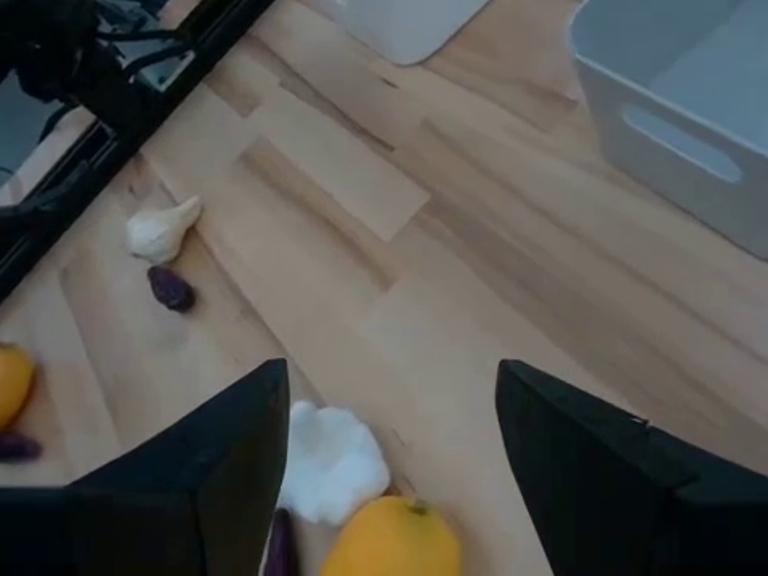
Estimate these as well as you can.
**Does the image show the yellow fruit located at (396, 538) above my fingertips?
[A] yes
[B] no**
B

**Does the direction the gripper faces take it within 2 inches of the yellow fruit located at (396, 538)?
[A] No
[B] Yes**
A

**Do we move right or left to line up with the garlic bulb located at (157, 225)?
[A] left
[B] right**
A

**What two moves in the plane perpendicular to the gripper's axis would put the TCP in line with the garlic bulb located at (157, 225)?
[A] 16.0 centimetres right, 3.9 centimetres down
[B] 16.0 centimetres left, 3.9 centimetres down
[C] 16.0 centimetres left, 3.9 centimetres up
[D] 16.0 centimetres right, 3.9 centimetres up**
B

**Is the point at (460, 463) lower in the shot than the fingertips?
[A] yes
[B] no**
A

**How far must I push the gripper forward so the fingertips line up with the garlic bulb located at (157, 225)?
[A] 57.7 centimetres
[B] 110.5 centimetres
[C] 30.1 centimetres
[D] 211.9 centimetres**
C

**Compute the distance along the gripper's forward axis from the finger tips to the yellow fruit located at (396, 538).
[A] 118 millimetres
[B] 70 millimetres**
B

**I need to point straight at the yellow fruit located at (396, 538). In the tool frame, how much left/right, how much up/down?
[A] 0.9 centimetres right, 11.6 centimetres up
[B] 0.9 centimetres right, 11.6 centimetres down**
B

